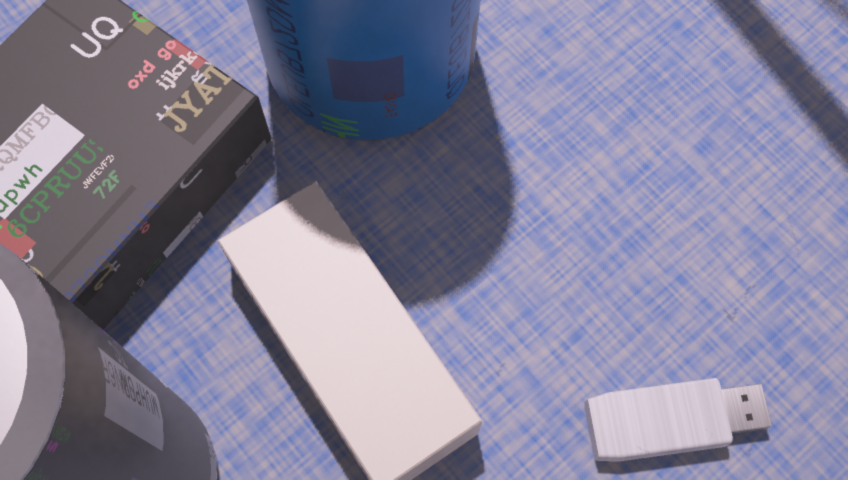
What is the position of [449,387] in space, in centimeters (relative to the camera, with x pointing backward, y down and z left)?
(-26.4, 3.8, -0.7)

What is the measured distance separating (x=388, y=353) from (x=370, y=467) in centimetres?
3.0

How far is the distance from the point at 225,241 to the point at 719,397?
141 millimetres

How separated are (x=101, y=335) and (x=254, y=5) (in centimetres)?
10.9

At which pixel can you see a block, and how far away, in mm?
[350,337], 269 mm

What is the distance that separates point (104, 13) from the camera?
0.294 metres

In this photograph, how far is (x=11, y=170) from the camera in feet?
0.909

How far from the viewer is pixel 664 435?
274 mm

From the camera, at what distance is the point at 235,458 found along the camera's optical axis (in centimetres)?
28.0

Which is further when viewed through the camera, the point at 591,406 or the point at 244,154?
the point at 244,154

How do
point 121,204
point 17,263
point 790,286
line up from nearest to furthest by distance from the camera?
point 17,263
point 121,204
point 790,286

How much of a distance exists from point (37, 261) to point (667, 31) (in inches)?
7.96

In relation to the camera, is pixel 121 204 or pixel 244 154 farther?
pixel 244 154

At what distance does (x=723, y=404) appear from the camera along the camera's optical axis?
0.277 m

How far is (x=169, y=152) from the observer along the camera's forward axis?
0.279 meters

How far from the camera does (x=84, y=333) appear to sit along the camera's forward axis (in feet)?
0.571

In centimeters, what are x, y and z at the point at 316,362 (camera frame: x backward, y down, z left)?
(-26.7, 3.2, 2.8)

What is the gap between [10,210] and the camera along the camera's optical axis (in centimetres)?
27.3
